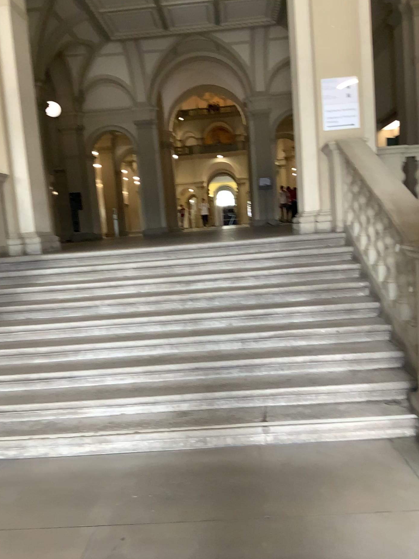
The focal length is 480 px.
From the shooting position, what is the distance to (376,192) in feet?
14.1

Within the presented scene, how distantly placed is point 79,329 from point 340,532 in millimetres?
2967

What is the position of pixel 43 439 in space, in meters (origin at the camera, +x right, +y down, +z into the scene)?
(-1.20, 1.16, 3.50)

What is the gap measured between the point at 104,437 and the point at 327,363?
5.86 ft

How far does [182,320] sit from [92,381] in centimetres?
106

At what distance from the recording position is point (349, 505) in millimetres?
2549

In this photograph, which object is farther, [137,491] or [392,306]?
[392,306]

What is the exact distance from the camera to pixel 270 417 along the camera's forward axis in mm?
3453

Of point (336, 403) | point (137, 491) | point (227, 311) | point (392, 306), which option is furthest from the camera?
point (227, 311)

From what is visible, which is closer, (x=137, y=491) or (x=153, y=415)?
(x=137, y=491)

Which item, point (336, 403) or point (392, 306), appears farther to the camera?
point (392, 306)

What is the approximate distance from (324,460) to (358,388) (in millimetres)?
744

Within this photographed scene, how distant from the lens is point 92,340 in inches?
172

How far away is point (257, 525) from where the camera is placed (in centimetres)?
243

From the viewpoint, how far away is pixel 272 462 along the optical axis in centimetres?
307

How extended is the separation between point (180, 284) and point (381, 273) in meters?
1.97

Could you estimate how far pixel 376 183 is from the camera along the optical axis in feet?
14.0

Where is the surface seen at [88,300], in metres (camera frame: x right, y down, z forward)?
(-1.24, 0.21, 4.95)

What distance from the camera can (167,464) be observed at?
3.14 metres

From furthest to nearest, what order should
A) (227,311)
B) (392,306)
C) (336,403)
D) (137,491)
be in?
1. (227,311)
2. (392,306)
3. (336,403)
4. (137,491)

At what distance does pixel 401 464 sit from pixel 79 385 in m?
2.39

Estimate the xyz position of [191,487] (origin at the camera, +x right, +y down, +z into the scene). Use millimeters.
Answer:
(-103, 1221, 2845)

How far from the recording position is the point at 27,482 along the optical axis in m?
3.05
